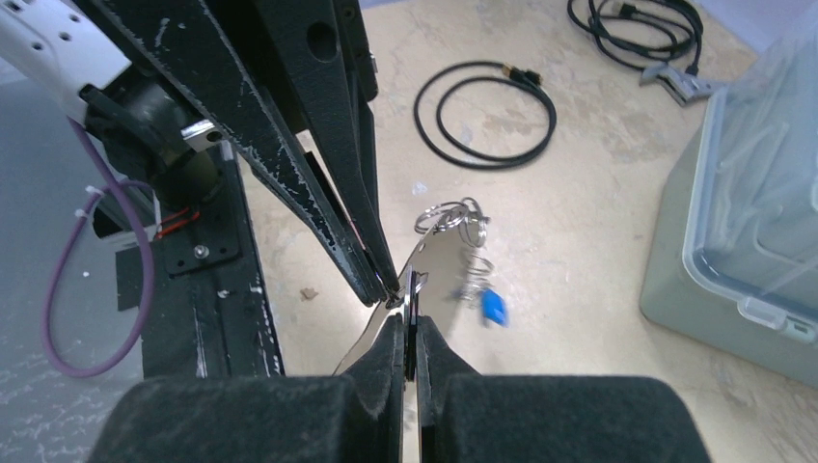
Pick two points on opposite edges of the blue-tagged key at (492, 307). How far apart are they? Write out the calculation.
Real size: about 3.2 cm
Edges: (489, 289), (496, 323)
Size in pixels = sqrt((496 - 489)^2 + (323 - 289)^2) = 35 px
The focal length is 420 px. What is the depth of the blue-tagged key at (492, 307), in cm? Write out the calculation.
Depth = focal length * real size / size in pixels = 420 * 3.2 / 35 = 38.4 cm
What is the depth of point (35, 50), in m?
0.291
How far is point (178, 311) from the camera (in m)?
0.380
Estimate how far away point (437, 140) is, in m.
0.491
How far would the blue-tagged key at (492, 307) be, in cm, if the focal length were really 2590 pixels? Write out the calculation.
Depth = focal length * real size / size in pixels = 2590 * 3.2 / 35 = 236.8 cm
